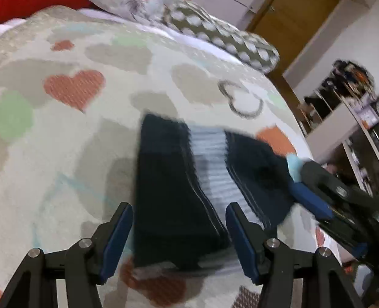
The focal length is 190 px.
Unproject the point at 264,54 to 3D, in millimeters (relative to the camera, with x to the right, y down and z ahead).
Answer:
(263, -343, 545)

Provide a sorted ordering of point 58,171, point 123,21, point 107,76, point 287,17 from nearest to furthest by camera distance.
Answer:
point 58,171 < point 107,76 < point 123,21 < point 287,17

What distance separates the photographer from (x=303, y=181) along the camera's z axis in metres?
0.175

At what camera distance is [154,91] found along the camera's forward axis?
277 millimetres

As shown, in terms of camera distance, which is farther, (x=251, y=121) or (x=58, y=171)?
(x=251, y=121)

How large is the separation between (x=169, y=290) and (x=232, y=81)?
17.02 inches

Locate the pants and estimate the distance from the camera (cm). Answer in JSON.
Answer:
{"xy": [178, 192], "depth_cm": 15.3}

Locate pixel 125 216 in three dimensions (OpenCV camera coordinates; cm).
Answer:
(-3.6, 3.6, 9.8)

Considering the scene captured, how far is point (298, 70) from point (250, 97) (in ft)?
9.354

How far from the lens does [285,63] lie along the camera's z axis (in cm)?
252.6

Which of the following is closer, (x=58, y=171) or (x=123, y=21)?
(x=58, y=171)

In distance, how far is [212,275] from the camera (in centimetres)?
15.9

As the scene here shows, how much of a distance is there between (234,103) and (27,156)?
0.356 meters

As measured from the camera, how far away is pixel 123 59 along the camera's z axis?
29.3 cm

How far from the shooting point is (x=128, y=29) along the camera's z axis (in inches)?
15.03

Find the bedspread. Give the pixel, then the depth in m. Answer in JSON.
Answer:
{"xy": [29, 165], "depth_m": 0.136}

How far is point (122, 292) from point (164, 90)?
278mm

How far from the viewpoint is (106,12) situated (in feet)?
1.384

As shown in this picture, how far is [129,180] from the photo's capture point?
18.1 cm
